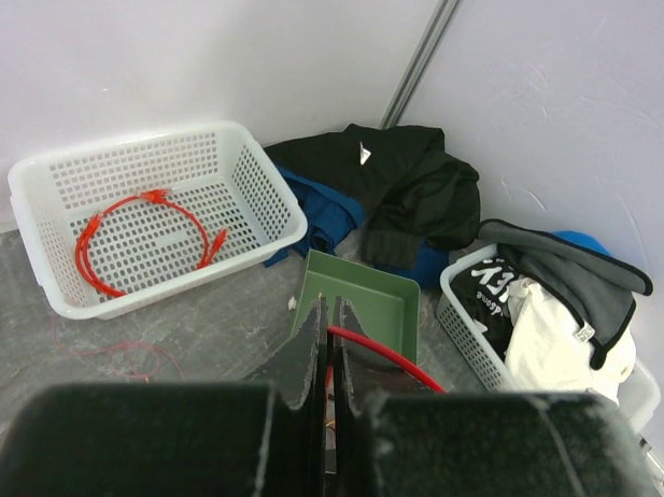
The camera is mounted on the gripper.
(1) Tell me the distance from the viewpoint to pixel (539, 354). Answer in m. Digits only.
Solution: 0.623
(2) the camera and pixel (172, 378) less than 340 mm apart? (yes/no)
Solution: No
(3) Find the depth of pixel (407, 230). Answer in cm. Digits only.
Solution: 75.3
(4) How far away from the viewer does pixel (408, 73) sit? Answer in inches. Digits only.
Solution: 34.8
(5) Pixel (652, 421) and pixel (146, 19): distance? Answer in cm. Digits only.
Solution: 99.4
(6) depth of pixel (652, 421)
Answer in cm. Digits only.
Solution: 71.1
